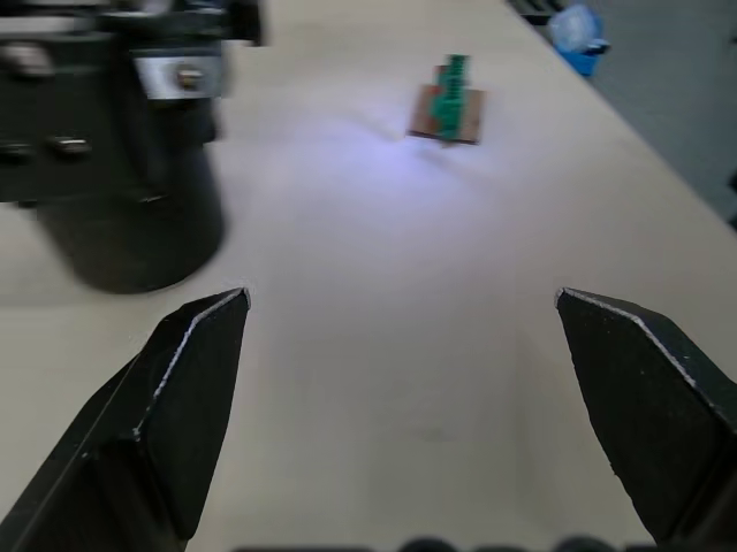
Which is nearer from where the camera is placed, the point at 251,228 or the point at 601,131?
the point at 251,228

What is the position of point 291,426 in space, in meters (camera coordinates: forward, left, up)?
(0.099, 0.017, -0.033)

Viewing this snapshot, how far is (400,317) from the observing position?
4.76 inches

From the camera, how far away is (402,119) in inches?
7.45

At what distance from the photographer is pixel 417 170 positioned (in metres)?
0.17

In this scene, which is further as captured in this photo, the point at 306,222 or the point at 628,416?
the point at 306,222

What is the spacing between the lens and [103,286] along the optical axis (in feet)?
0.40

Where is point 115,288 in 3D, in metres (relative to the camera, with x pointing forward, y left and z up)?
(0.123, 0.069, -0.004)

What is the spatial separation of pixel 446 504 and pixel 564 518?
0.02 meters

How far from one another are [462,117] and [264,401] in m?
0.14

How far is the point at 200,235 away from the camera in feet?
0.41

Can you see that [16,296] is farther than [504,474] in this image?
Yes

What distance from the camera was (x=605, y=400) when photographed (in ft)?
0.26

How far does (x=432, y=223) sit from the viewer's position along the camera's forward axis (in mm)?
146

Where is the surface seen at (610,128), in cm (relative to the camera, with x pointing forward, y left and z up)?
(18.8, -10.1, 6.1)

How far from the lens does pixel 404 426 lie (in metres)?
0.10

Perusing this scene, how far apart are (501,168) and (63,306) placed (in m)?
0.15

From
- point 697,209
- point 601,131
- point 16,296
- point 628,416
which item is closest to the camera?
point 628,416

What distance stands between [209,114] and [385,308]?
0.07 metres

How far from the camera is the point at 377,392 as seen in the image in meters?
0.11

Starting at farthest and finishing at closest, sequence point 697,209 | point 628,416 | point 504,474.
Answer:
point 697,209 → point 504,474 → point 628,416

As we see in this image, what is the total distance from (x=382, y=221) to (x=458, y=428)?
0.231 feet

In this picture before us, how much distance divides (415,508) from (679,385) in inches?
2.10
